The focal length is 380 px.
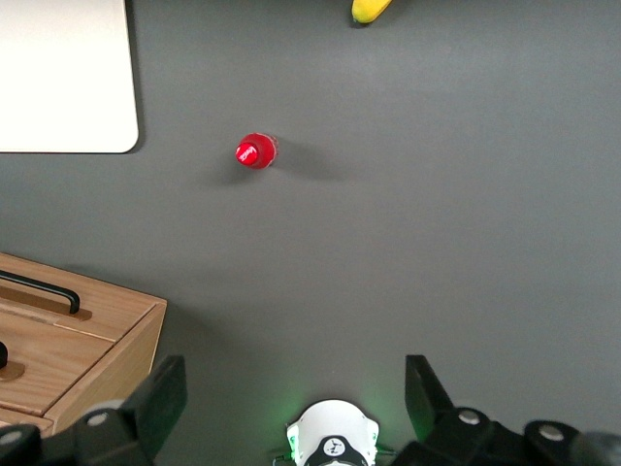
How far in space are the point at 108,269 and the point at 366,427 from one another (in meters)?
0.575

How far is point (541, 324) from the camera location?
0.715 meters

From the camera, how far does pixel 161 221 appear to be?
0.650 metres

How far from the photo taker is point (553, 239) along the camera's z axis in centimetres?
66.9

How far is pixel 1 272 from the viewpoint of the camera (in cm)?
58.0

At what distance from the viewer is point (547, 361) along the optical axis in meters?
0.738

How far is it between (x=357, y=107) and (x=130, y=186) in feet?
1.329

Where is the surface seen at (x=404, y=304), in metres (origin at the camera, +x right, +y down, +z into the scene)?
(0.167, 0.133, 0.700)

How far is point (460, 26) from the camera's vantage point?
57.7cm

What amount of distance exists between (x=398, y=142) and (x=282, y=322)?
38.6 centimetres

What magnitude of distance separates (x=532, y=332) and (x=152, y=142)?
2.552 feet

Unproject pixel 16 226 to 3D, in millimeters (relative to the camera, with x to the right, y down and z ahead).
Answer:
(-521, -12, 645)

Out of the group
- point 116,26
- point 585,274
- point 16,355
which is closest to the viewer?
point 16,355

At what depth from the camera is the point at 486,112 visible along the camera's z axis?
61.1cm

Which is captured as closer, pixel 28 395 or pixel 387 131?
pixel 28 395

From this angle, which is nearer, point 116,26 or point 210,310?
point 116,26

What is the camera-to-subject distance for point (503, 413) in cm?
76.6

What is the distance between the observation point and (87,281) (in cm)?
65.5

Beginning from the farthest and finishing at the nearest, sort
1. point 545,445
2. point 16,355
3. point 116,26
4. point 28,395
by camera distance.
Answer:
1. point 116,26
2. point 16,355
3. point 28,395
4. point 545,445

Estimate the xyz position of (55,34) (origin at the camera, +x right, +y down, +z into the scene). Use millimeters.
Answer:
(-399, -307, 571)

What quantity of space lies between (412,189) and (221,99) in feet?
1.157

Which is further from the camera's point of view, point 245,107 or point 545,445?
point 245,107

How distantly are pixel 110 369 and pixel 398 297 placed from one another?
1.572ft
